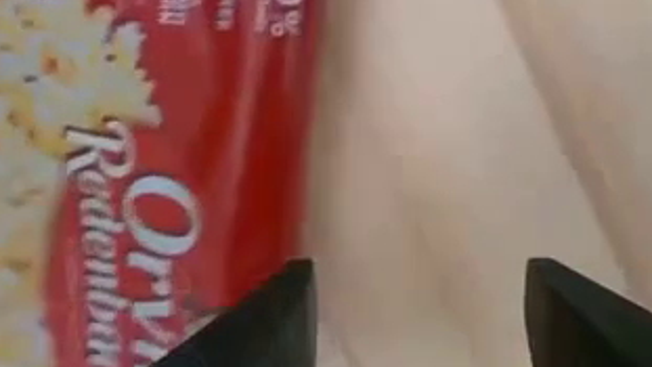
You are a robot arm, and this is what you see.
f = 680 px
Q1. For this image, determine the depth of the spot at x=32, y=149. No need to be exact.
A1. Depth: 13 cm.

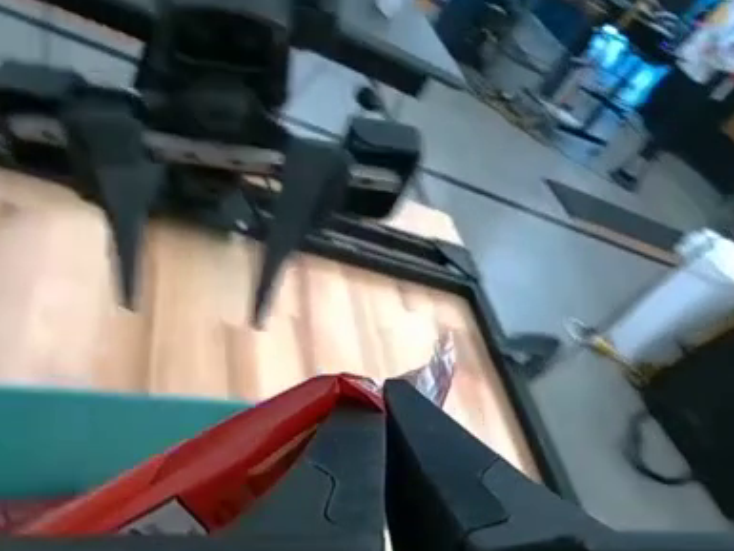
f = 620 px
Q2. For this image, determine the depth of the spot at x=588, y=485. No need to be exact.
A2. Depth: 192 cm.

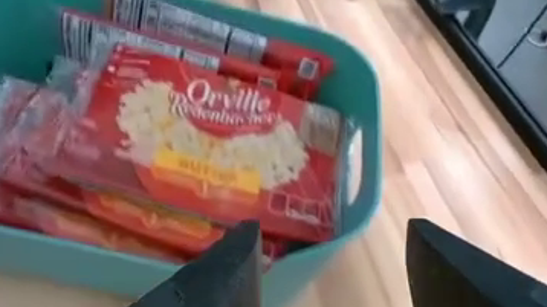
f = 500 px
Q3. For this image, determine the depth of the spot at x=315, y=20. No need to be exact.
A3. Depth: 58 cm.

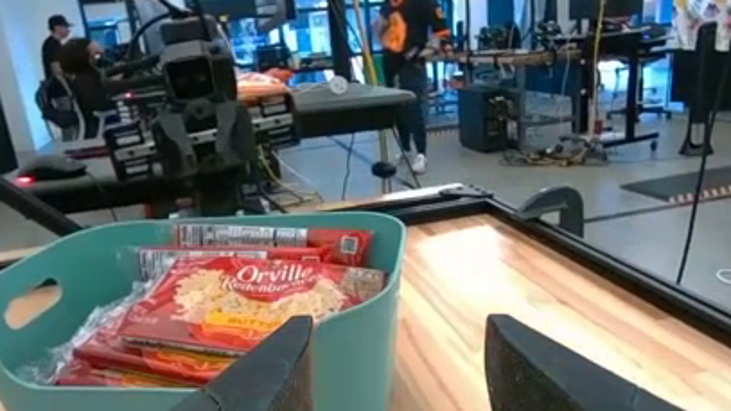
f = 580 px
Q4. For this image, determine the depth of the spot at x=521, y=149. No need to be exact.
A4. Depth: 471 cm.

